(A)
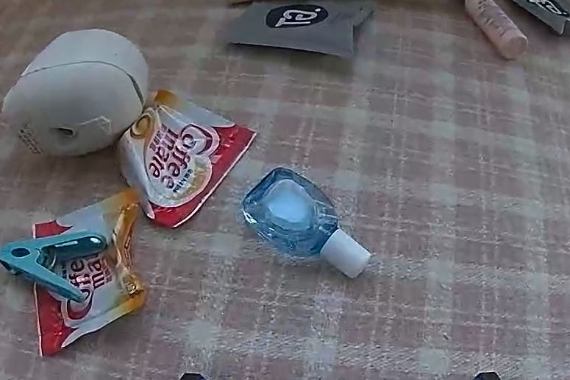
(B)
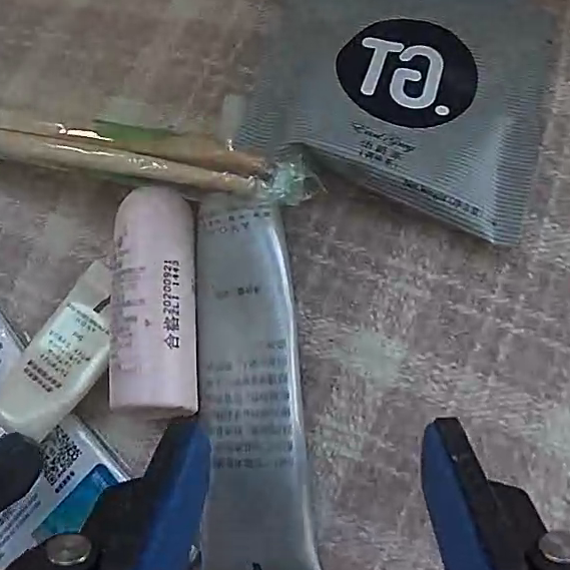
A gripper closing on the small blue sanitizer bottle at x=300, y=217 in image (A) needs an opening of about 29 mm.
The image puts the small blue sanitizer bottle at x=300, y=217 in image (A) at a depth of 179 mm.
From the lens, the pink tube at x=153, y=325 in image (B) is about 132 mm away.
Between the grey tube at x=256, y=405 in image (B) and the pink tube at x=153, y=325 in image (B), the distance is 29 mm.
